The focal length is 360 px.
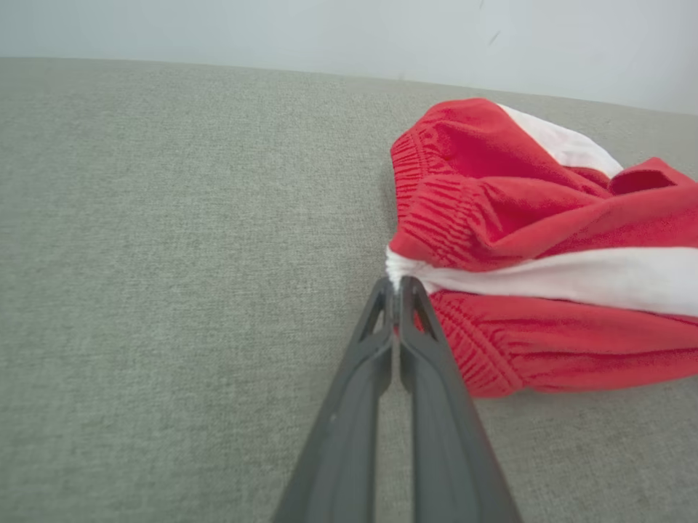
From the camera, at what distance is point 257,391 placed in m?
0.127

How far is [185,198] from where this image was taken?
17.7 cm

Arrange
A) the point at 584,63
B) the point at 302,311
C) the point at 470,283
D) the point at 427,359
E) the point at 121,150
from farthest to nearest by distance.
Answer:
the point at 584,63 → the point at 121,150 → the point at 302,311 → the point at 470,283 → the point at 427,359

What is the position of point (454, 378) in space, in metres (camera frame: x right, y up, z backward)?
(0.020, -0.022, -0.067)

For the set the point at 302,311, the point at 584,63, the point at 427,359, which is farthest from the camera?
the point at 584,63

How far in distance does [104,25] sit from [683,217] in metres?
0.539

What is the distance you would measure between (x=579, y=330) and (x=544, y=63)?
0.514 m

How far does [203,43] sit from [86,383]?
1.390 ft

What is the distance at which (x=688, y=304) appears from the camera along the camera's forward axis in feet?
0.343

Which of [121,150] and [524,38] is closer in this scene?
[121,150]

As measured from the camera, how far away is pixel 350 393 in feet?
0.215

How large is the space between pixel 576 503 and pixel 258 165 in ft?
0.664

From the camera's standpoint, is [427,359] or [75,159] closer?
[427,359]

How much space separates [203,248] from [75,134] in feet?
0.385

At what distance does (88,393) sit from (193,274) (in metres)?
0.052

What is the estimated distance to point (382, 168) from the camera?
20.4 cm

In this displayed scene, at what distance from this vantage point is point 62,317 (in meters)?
0.138

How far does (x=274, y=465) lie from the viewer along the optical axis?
11.5 centimetres

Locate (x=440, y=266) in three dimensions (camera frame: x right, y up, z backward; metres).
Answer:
(0.028, -0.002, -0.110)

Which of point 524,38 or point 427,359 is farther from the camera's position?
point 524,38

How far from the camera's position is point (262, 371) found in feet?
0.429

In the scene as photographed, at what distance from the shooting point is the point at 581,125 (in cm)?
28.4

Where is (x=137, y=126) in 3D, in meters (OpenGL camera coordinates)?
(-0.121, 0.078, -0.213)
